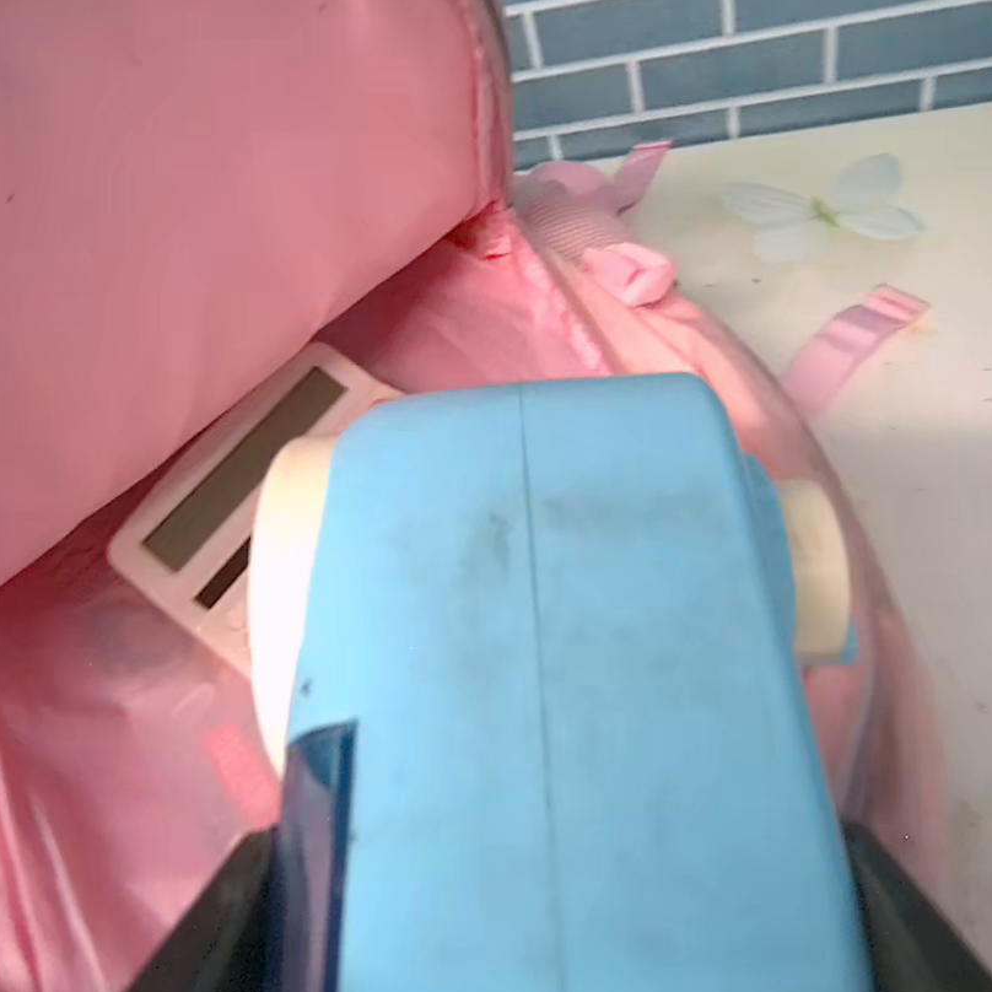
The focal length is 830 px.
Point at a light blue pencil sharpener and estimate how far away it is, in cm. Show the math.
Pixel: (572, 745)
Opposite edges: (285, 756), (810, 726)
Size in pixels = sqrt((810 - 285)^2 + (756 - 726)^2) = 526 px
Physical size ≈ 5.6 cm
Depth = focal length * physical size / size in pixels = 830 * 5.6 / 526 = 8.8 cm
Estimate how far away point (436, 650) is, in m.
0.09
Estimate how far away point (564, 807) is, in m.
0.08
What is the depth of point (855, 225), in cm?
45.8
